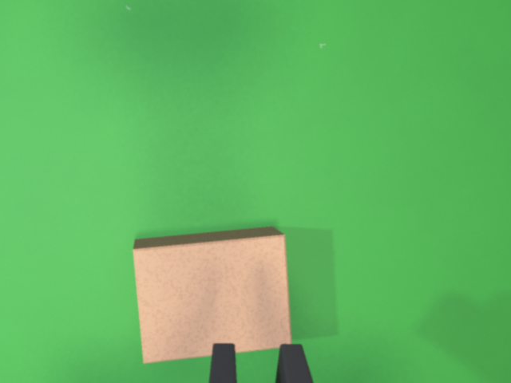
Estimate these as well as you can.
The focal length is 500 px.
Query: Find: distance between gripper tips and the box near (211, 292). [centimeters] Answer in JSON.
Result: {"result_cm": 6.1}
Query: How far forward, along the gripper's axis, is the spot at (331, 112) from the tips of the jaws? [centimeters] Answer in JSON.
Result: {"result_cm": 11.6}
Query: How far forward along the gripper's axis does the spot at (483, 86) sit relative to the gripper's fingertips? [centimeters] Answer in JSON.
Result: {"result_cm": 12.9}
Query: Report the distance the spot at (136, 226) lies ahead of the fingertips along the gripper's heading. [centimeters] Answer in JSON.
Result: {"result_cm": 8.3}
